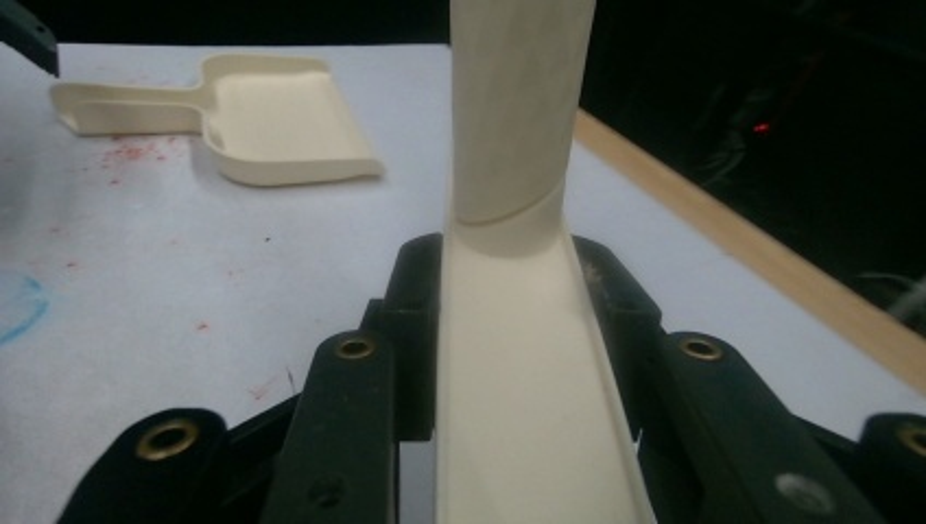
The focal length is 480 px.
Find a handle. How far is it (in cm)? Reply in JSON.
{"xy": [101, 110], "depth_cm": 28.3}
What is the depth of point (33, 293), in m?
0.199
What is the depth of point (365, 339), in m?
0.074
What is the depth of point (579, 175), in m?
0.369
